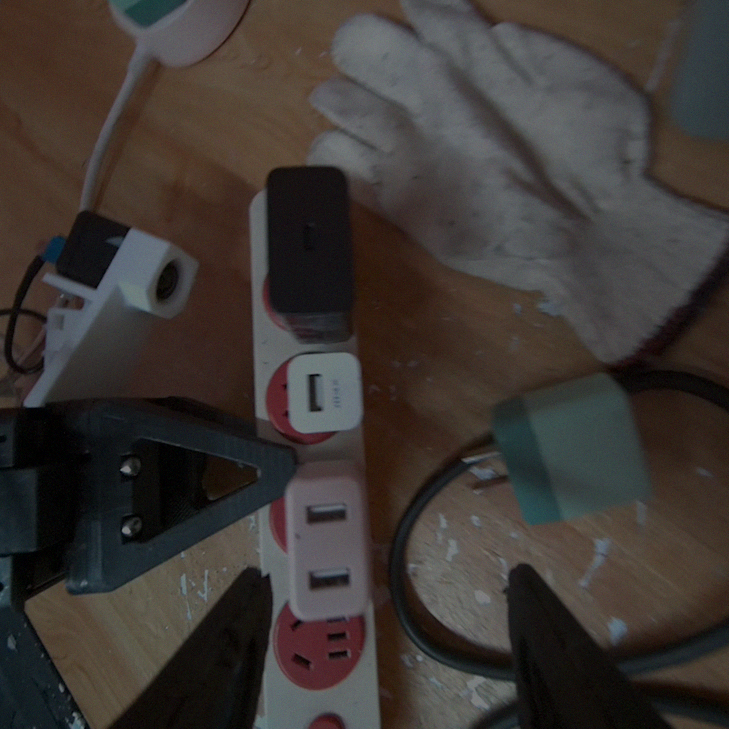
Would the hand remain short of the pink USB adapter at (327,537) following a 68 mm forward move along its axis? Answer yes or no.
No.

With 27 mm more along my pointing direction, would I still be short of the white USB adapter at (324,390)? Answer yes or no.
Yes.

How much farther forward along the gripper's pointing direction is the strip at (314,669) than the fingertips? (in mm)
24 mm.

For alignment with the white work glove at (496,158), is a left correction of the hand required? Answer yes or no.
No.

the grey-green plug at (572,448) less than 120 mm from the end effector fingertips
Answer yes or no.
Yes.

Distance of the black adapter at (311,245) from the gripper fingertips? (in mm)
95 mm.

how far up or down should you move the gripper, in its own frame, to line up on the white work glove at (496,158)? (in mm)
Up: 80 mm.

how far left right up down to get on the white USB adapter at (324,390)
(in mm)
Left: 23 mm, then up: 14 mm.

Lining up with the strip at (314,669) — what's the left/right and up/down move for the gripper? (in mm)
Left: 27 mm, then down: 76 mm.

